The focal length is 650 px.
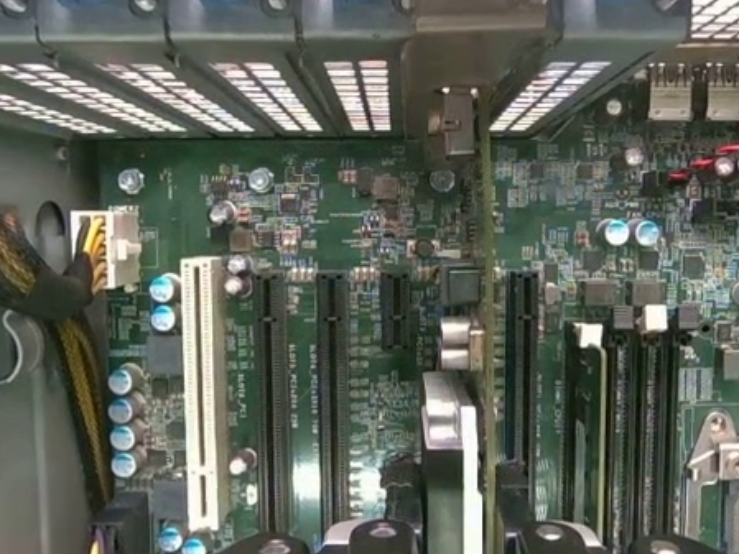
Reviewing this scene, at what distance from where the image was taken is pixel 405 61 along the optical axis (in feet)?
0.374

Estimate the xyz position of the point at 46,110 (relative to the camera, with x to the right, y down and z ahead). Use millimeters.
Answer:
(-79, -41, 164)

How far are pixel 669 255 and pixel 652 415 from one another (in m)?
0.054

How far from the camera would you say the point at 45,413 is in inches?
7.70

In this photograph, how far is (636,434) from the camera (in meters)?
0.210

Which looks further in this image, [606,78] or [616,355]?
[616,355]

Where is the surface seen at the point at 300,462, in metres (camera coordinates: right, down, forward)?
(-0.023, 0.062, 0.217)

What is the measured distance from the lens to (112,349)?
0.713ft

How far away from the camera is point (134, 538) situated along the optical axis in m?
0.208

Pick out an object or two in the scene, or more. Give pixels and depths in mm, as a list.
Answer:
- green motherboard (334, 224): 212 mm
- gpu (453, 530): 135 mm

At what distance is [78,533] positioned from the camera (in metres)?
0.212

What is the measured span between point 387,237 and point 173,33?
117 millimetres

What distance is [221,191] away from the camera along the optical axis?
0.213m

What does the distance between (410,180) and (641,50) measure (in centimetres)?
10.9

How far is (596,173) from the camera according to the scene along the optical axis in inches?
8.13

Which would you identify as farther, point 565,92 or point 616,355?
point 616,355

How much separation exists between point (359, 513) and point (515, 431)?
5.9 cm
